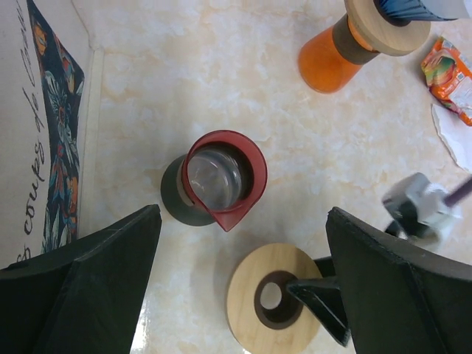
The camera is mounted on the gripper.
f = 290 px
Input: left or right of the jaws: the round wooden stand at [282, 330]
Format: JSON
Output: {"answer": "right"}
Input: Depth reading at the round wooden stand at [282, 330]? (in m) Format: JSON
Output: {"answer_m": 0.307}
